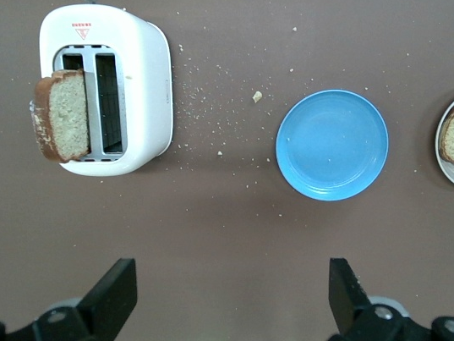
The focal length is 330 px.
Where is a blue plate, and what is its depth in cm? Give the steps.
Location: (331, 140)
Edge pixels: (276, 145), (387, 145)
Span in pixels = 387 − 276 = 111 px
Physical span ≈ 19.8 cm
Distance = focal length × physical span ÷ span in pixels = 330 × 19.8 ÷ 111 = 58.9 cm
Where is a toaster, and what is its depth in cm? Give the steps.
Location: (121, 51)
Edge pixels: (102, 5), (111, 175)
Span in pixels = √((111 − 102)² + (175 − 5)²) = 170 px
Physical span ≈ 21.6 cm
Distance = focal length × physical span ÷ span in pixels = 330 × 21.6 ÷ 170 = 41.9 cm
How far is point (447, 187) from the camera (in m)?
0.612
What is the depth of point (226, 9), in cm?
55.4
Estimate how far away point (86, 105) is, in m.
0.424
